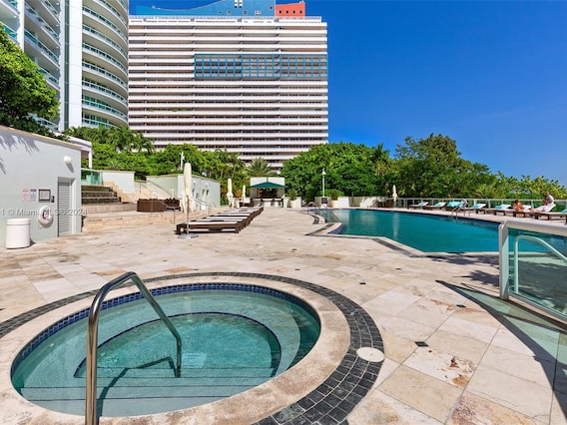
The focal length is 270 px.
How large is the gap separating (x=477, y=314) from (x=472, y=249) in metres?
5.93

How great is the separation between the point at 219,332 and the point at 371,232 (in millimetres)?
10384

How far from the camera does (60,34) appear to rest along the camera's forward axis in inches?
1325

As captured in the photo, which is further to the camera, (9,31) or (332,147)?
(332,147)

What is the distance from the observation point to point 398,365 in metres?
2.33

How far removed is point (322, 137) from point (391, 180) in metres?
49.3

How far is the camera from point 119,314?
3.81 m

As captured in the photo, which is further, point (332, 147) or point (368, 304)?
point (332, 147)

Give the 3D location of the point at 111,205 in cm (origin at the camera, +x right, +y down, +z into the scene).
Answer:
(-1000, -44, 1547)

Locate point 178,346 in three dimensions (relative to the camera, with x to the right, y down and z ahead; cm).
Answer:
(-119, 152, 303)

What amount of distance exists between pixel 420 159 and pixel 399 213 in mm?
8079

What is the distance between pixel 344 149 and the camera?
42.9 meters

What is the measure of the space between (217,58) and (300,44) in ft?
78.6

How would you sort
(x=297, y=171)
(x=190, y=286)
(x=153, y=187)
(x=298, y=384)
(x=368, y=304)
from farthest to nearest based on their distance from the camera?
(x=297, y=171), (x=153, y=187), (x=190, y=286), (x=368, y=304), (x=298, y=384)

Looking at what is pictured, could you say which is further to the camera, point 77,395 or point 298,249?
point 298,249

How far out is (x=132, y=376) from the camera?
255 centimetres

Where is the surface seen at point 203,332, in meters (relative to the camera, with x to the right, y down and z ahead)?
(-1.05, 1.57, 3.50)

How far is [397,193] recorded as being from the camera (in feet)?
98.0

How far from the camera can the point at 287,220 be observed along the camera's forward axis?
1646cm

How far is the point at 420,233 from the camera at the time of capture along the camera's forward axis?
40.6 feet

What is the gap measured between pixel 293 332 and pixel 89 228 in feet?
37.4

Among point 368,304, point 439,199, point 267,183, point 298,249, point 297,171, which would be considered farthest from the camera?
point 297,171

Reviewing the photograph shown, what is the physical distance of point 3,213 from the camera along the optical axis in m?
7.67
